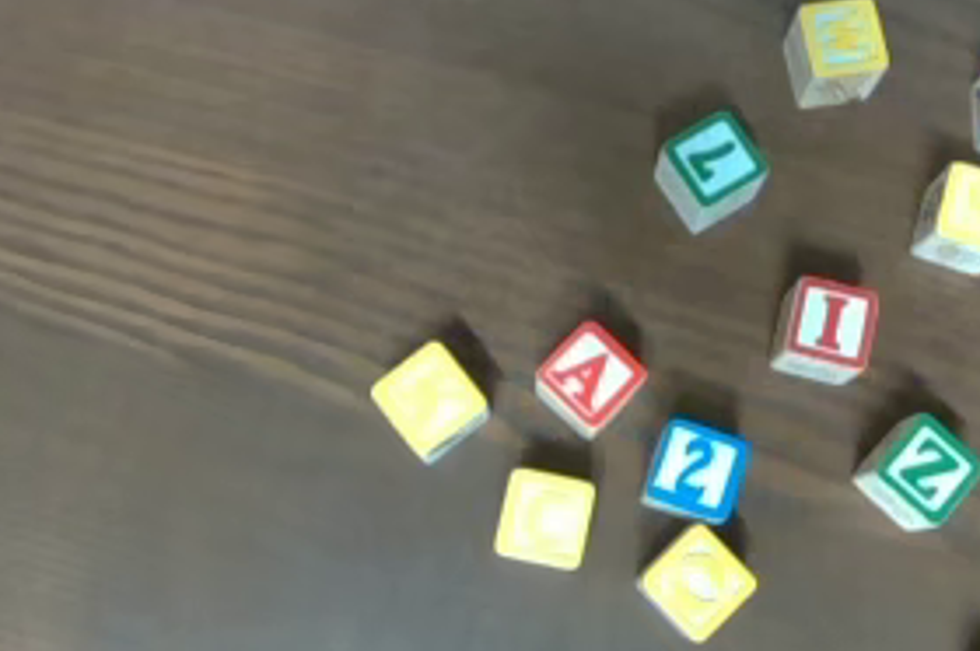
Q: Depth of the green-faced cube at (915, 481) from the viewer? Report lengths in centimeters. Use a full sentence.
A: Measured from the camera, the green-faced cube at (915, 481) is 40.0 cm away.
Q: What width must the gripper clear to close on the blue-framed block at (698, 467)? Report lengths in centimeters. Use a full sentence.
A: Side to side, the width of the blue-framed block at (698, 467) is about 3.0 cm.
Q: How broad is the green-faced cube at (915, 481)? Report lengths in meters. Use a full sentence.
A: The span of the green-faced cube at (915, 481) from edge to edge is 0.034 m.
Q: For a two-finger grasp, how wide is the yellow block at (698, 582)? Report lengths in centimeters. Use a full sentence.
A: The yellow block at (698, 582) is approximately 3.0 cm in width.
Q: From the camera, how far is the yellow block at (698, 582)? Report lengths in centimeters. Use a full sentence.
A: The camera is separated from the yellow block at (698, 582) by 39.0 cm.
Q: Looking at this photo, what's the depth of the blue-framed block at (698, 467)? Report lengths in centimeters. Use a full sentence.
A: From where the picture was taken, the blue-framed block at (698, 467) is about 39.8 cm away.
